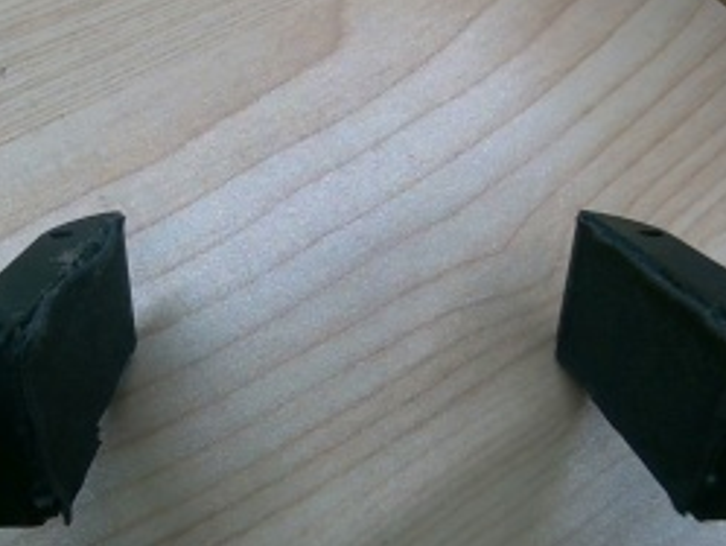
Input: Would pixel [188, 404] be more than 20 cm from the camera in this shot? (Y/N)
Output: N
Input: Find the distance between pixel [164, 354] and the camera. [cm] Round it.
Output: 10
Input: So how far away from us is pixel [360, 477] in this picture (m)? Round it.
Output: 0.09
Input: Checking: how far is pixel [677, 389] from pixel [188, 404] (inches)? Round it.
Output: 3
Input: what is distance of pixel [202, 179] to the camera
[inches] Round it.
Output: 4
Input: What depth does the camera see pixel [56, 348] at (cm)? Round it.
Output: 7
